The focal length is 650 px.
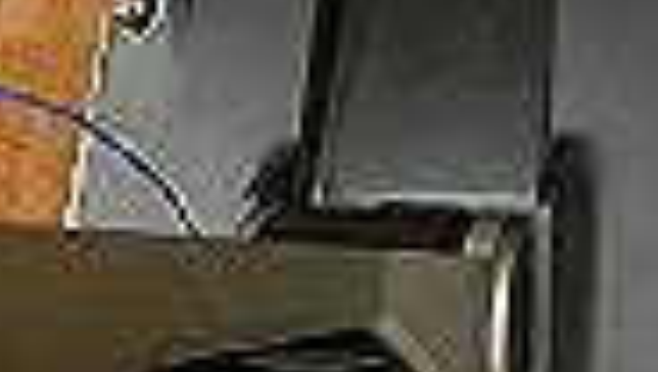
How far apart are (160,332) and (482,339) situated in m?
0.192

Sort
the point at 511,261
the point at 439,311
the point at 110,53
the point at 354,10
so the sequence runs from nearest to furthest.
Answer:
1. the point at 439,311
2. the point at 511,261
3. the point at 354,10
4. the point at 110,53

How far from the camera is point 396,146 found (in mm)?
495

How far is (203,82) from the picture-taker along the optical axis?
21.86 inches

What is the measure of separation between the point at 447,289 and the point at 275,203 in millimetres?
228

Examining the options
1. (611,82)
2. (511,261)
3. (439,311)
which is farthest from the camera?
(611,82)

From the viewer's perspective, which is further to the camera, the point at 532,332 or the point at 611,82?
the point at 611,82

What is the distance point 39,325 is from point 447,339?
0.189 m

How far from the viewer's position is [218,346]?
182mm

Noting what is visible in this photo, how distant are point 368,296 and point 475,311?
0.261 ft

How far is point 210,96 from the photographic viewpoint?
1.803 ft

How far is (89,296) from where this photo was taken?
0.491 feet

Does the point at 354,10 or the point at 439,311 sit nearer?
the point at 439,311

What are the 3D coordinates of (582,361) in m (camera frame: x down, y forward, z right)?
(0.098, 0.342, 0.141)

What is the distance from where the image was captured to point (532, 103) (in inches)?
17.09

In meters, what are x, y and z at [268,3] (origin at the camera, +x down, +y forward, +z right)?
(-0.146, 0.535, -0.046)

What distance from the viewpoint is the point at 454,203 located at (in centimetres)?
45.4

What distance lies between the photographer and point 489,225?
33.8 cm

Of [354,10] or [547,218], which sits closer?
[547,218]

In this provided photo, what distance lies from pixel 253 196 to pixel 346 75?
12.4 cm

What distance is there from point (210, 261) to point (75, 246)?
0.042 meters

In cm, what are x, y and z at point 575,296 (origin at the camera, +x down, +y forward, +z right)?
(6.3, 34.9, 13.9)

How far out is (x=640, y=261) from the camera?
0.350 metres
